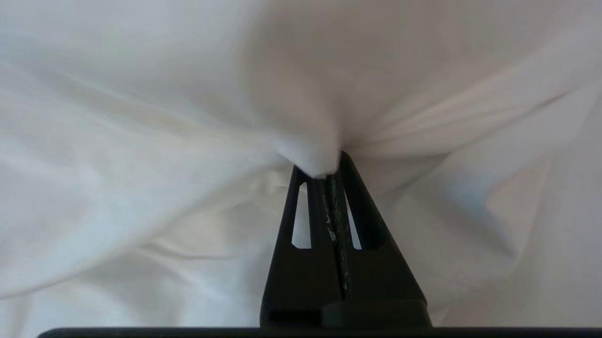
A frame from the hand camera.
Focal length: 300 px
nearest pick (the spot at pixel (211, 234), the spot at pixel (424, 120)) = spot at pixel (424, 120)
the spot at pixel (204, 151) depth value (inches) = 6
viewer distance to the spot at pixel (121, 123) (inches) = 6
